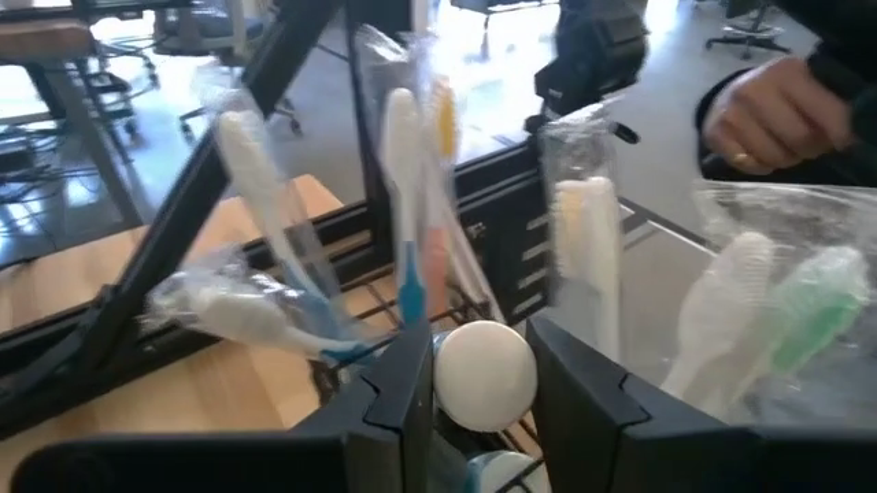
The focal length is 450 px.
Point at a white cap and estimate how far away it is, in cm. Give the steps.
Location: (485, 360)
Opposite edges: (485, 321), (485, 430)
Apparent span = 430 − 321 = 109 px
Actual span ≈ 2.2 cm
Distance = focal length × actual span / apparent span = 450 × 2.2 / 109 = 9.1 cm
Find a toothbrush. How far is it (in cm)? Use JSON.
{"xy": [726, 295], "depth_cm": 10.2}
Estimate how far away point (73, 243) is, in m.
1.51
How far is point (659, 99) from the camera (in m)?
2.99
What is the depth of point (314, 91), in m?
3.10
